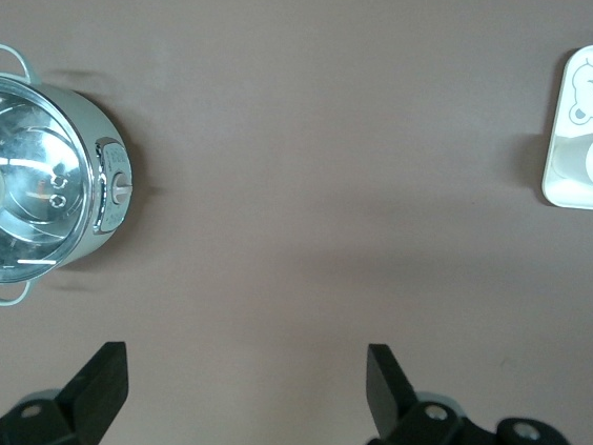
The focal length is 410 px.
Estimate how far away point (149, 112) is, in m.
0.580
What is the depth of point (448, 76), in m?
0.564
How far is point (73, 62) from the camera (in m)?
0.572
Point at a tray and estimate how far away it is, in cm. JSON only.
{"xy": [576, 123], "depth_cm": 56.4}
